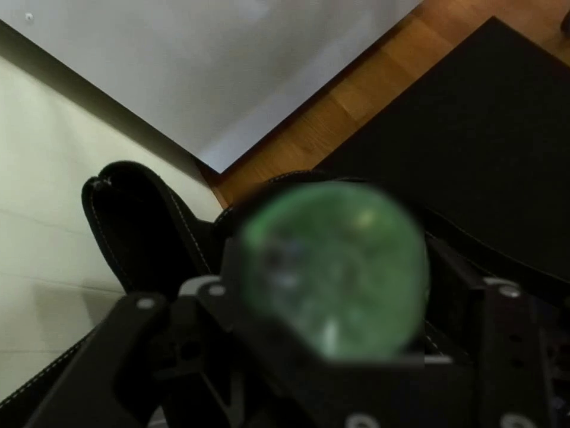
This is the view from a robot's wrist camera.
Question: Need the closer of the surface at x=132, y=21 and the surface at x=494, y=313 to the camera.
(A) the surface at x=494, y=313
(B) the surface at x=132, y=21
Answer: A

Question: what depth is the surface at x=201, y=297 at
(A) 23.6 cm
(B) 11.7 cm
Answer: B

Question: Say whether the surface at x=336, y=338 is located less than 30 cm from the camera that shot this.
(A) Yes
(B) No
Answer: A

